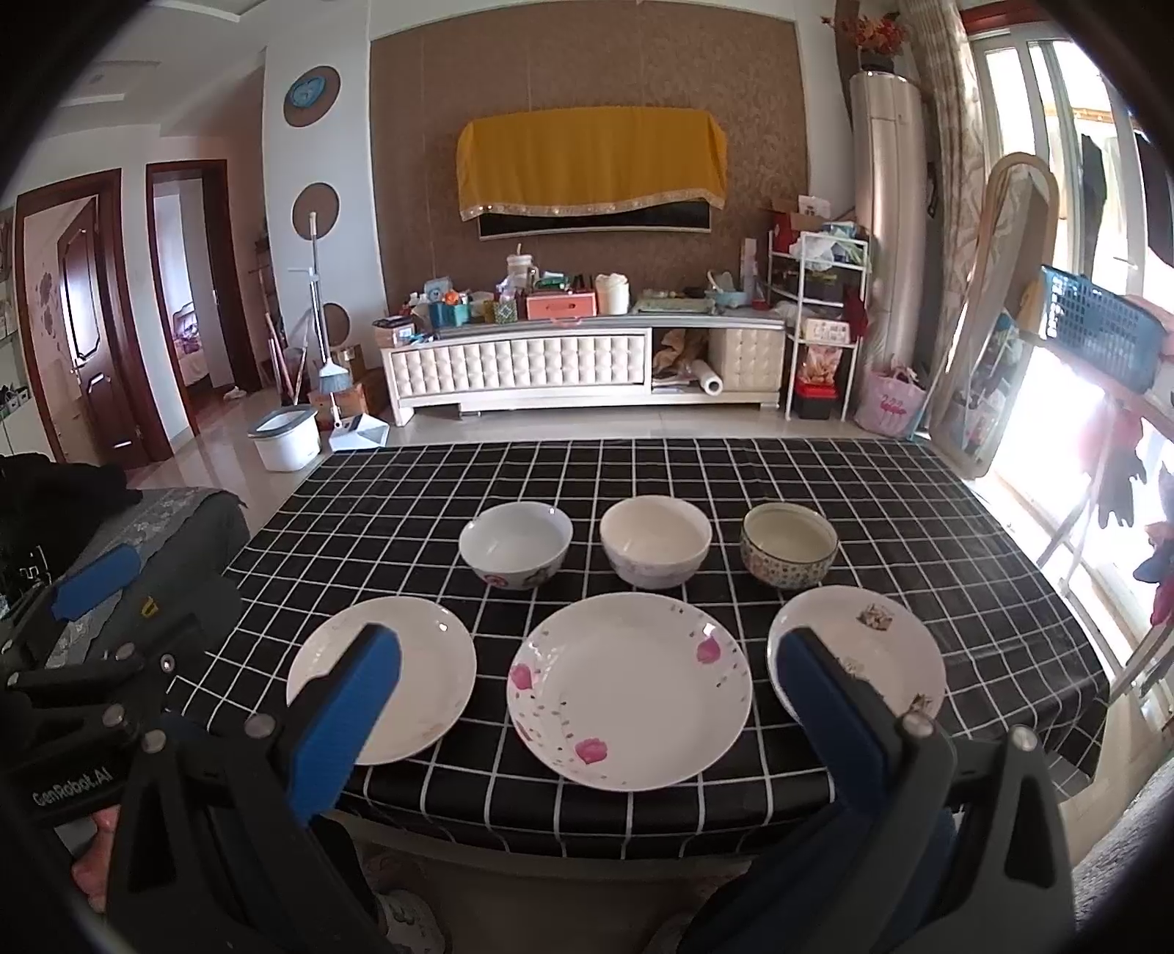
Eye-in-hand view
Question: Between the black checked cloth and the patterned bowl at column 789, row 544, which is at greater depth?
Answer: the black checked cloth

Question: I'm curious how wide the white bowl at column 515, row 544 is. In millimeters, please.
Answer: 114 millimeters

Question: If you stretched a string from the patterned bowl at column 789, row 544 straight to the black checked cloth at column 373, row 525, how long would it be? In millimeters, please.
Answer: 523 millimeters

